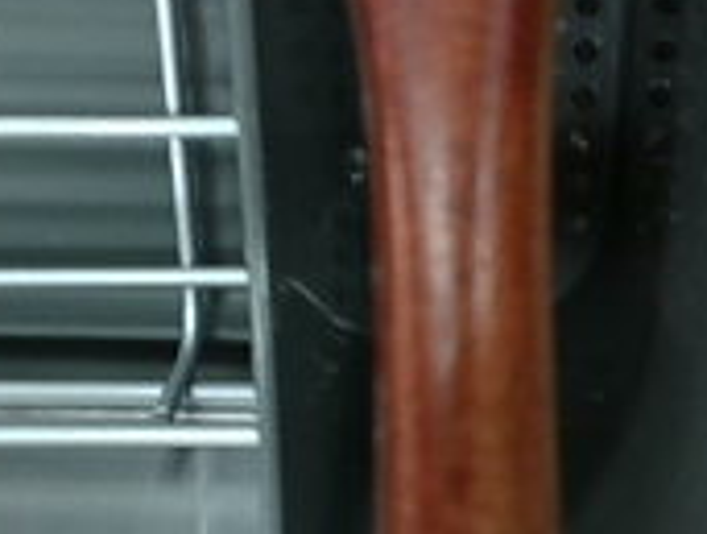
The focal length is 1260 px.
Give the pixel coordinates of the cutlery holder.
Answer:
(671, 101)

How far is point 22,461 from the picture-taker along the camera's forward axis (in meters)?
0.220

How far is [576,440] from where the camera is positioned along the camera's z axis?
194 millimetres

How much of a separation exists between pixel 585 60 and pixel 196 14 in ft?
0.238

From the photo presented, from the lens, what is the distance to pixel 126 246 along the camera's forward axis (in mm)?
259

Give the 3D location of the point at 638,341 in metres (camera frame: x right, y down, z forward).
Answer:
(0.044, 0.012, 0.196)

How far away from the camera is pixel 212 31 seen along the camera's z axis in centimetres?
23.8

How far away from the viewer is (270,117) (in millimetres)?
126

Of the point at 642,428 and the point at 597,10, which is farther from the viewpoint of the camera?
the point at 597,10

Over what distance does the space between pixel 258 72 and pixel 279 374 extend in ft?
0.109

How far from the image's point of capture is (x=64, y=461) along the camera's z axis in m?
0.220

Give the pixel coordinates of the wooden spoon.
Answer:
[469, 308]

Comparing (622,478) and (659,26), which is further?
(659,26)

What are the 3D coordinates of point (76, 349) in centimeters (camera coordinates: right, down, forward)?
(-5.6, 1.7, 25.7)

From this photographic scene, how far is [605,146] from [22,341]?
0.124m

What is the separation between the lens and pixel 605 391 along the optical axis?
0.199 meters

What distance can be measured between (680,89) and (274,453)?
0.109 meters

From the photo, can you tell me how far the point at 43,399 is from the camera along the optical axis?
0.240 meters

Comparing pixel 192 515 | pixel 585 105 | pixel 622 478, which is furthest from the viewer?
pixel 585 105
